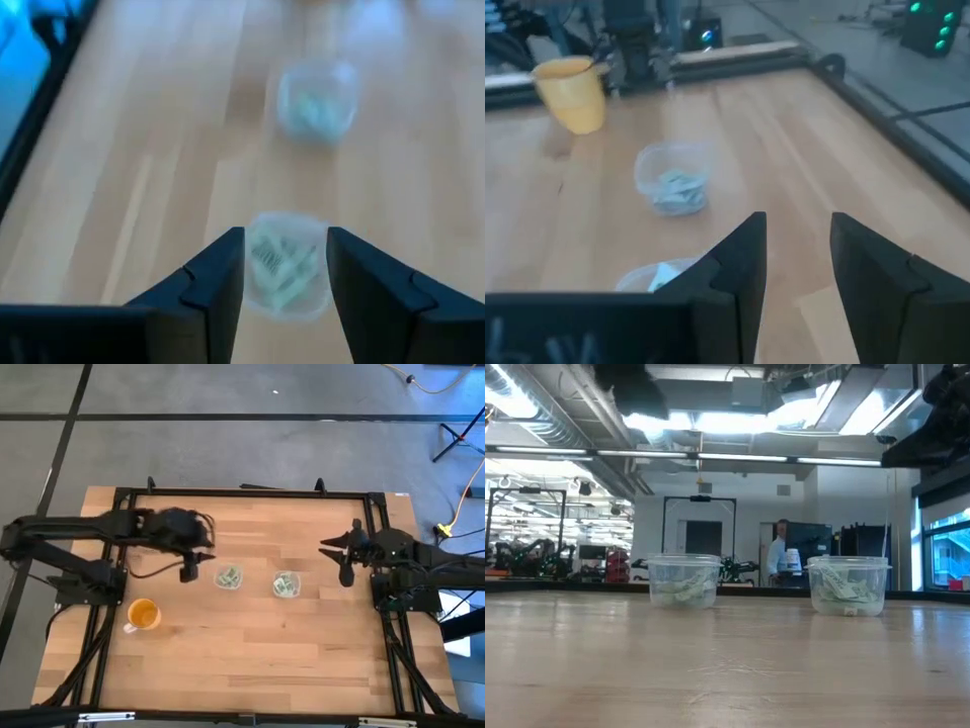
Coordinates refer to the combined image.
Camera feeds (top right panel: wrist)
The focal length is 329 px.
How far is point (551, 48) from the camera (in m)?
1.890
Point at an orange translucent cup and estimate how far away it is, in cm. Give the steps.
Pixel: (572, 93)
Endpoints: (560, 59), (583, 133)
Span in pixels = sqrt((583 - 560)**2 + (133 - 59)**2) = 77 px
True span ~ 11.9 cm
Depth = focal length * true span / span in pixels = 329 * 11.9 / 77 = 50.8 cm
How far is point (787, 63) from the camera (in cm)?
74.9
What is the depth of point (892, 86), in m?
2.816
